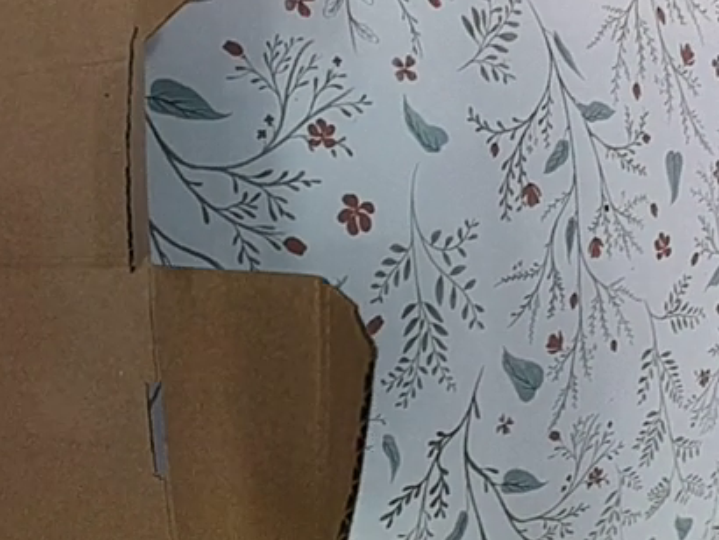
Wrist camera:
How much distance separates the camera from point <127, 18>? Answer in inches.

7.0

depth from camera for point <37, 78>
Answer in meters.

0.174

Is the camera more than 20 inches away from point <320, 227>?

No.

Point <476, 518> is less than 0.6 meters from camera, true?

Yes.

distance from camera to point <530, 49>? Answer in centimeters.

27.8

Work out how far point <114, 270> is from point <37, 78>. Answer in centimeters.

7.2

